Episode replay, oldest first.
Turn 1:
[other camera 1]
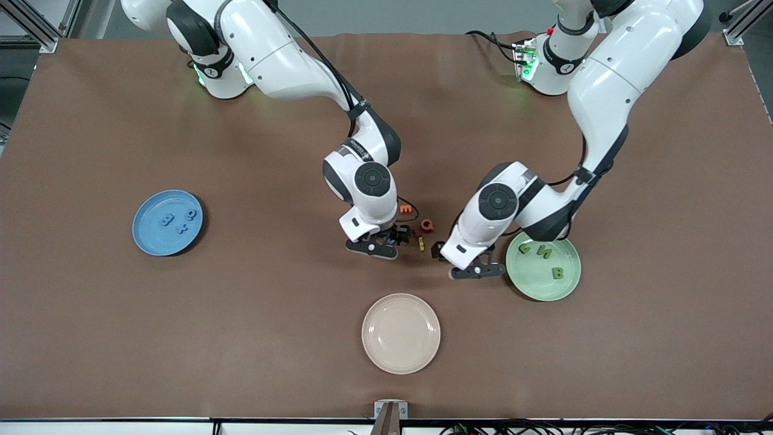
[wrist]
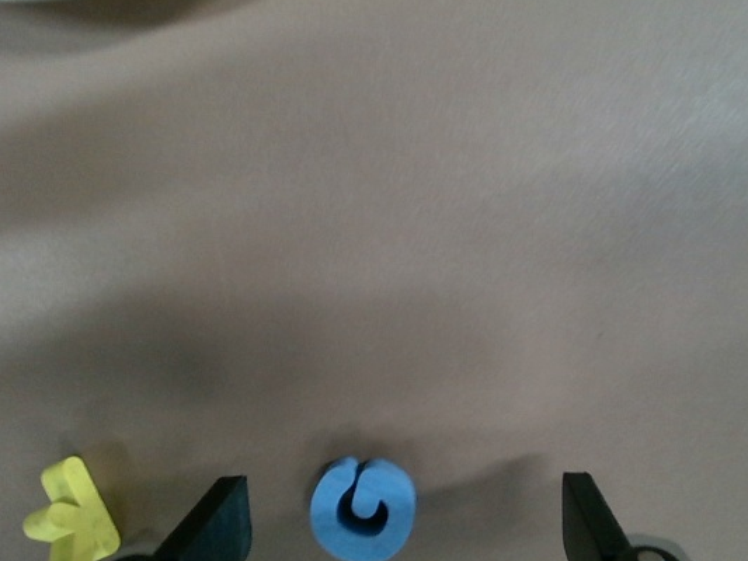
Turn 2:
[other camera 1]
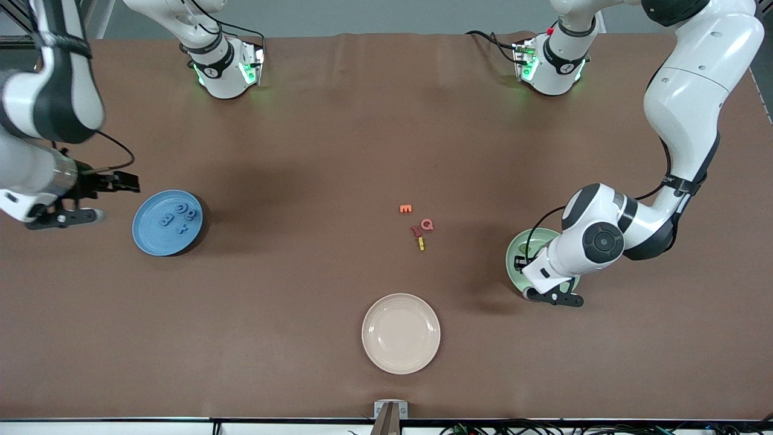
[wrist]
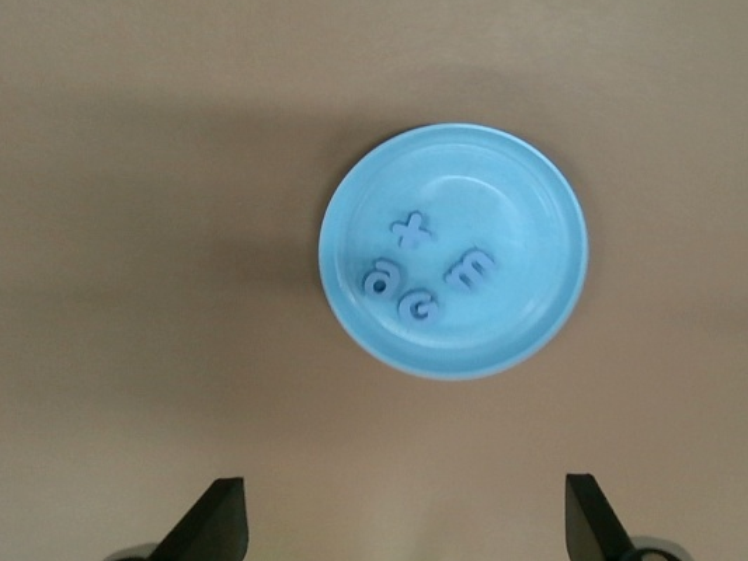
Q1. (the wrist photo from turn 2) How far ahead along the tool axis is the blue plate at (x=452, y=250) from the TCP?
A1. approximately 0.255 m

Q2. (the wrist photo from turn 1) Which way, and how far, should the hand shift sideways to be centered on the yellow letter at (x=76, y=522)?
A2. left: 0.099 m

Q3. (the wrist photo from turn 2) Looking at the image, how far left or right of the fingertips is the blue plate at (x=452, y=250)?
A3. right: 0.022 m

